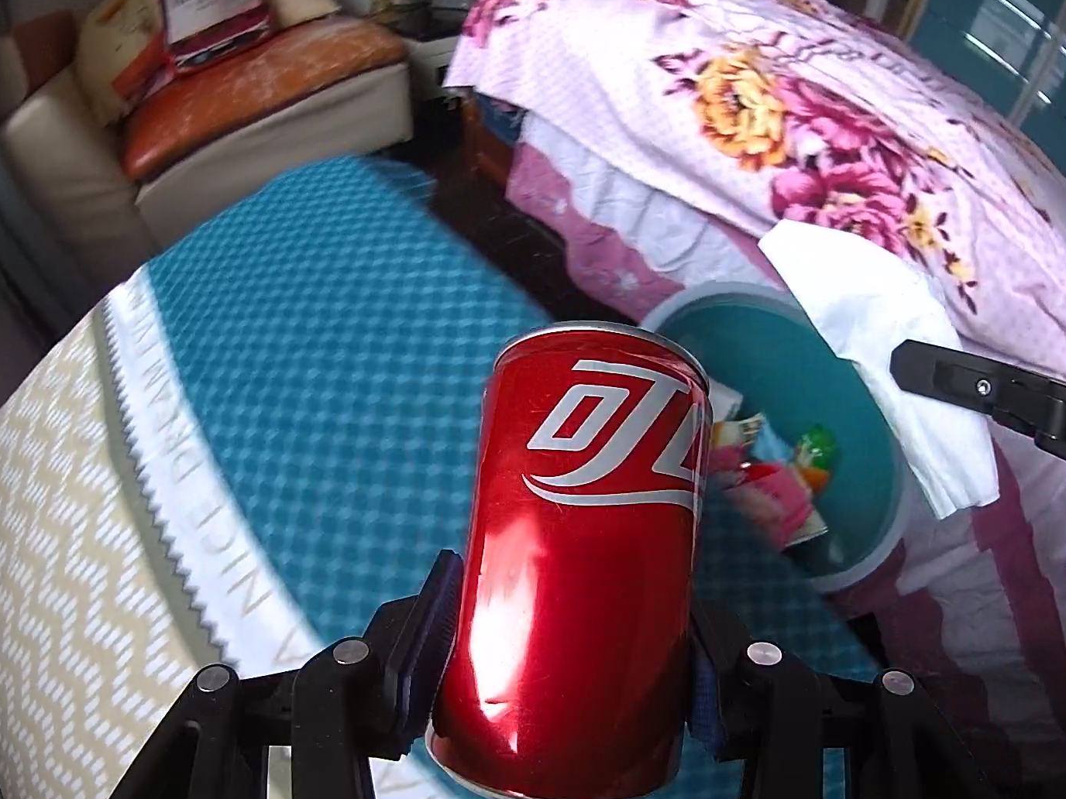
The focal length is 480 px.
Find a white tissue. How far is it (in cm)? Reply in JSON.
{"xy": [866, 300], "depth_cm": 14.0}
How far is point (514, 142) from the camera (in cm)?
61.6
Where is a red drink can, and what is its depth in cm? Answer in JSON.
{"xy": [560, 705], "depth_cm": 7.1}
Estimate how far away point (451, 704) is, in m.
0.078
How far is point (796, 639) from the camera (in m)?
0.180
